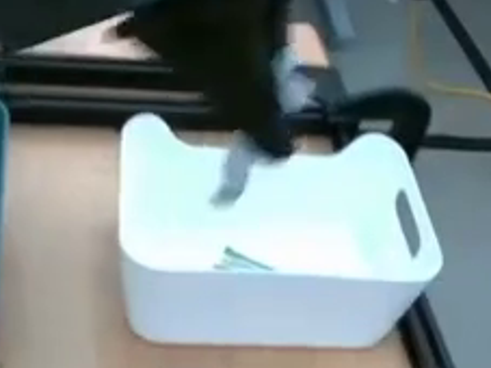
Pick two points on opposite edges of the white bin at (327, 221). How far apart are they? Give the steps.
Actual size ≈ 21.2 cm
Edge pixels: (120, 228), (435, 239)
Apparent size = √((435 - 120)² + (239 - 228)²) = 315 px
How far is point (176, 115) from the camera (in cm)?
57.9
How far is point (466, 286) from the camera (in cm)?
190.6
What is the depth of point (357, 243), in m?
0.523
